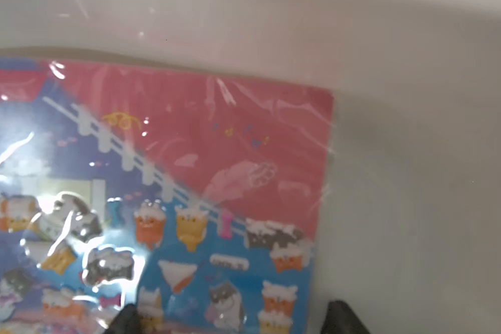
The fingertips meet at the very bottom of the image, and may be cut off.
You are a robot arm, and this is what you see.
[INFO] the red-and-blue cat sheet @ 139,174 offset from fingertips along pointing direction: 1.7 centimeters
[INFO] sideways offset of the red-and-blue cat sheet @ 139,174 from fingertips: 2.8 centimeters left
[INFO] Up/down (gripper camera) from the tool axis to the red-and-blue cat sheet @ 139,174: up
